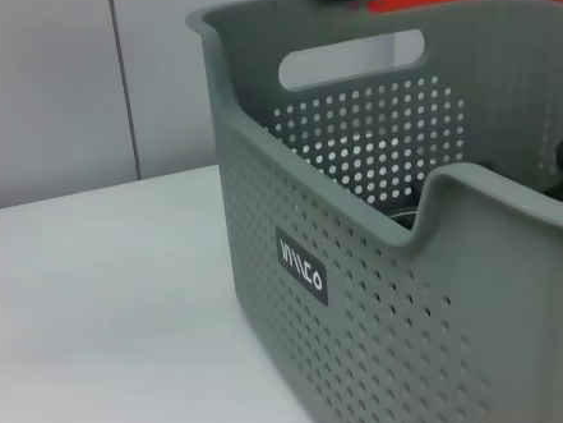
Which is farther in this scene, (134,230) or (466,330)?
(134,230)

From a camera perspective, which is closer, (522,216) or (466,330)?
(522,216)

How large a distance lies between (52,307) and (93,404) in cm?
11.7

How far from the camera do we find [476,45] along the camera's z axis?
21.79 inches

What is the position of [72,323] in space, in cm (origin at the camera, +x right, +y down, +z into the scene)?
(-14.1, 7.6, 51.3)

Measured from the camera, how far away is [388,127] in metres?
0.559

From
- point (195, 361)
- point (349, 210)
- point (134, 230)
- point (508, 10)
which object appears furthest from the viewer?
point (134, 230)

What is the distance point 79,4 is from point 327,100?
0.261 meters

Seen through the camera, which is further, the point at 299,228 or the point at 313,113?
the point at 313,113

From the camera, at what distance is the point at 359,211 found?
0.289 m

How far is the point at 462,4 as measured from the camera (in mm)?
541

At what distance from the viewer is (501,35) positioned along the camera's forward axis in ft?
1.791

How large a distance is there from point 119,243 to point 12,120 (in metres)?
0.169

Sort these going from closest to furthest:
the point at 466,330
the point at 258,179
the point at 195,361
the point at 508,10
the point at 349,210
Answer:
the point at 466,330 → the point at 349,210 → the point at 258,179 → the point at 195,361 → the point at 508,10

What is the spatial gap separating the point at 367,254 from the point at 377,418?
78 mm

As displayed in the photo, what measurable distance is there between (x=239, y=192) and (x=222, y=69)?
0.238ft

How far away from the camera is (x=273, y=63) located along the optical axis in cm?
50.5

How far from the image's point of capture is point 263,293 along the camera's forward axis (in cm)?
42.8

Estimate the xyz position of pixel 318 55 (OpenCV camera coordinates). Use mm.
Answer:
(36, -154, 773)

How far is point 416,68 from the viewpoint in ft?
1.813

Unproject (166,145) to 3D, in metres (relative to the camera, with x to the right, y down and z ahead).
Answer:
(-0.111, -0.064, 0.746)

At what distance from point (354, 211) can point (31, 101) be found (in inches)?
18.72

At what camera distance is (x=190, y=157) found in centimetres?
76.0
